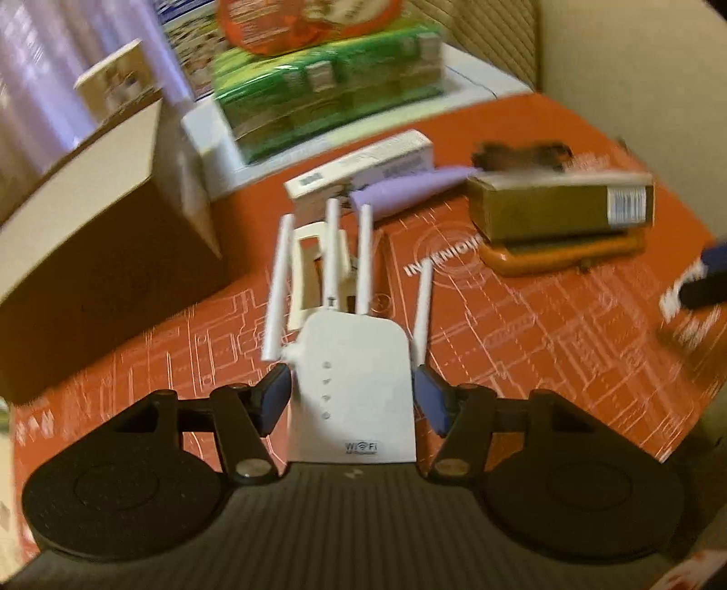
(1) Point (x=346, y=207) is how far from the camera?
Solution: 0.276 m.
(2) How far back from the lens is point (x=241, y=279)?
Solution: 0.270 m.
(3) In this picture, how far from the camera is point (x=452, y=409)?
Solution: 0.100 m.
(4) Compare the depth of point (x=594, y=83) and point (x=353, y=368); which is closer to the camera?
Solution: Point (x=353, y=368).
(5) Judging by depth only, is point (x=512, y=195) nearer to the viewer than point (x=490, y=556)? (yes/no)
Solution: No.
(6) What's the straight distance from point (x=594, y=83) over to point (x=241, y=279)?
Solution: 0.966 m.
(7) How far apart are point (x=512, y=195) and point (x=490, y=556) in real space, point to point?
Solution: 0.195 m.
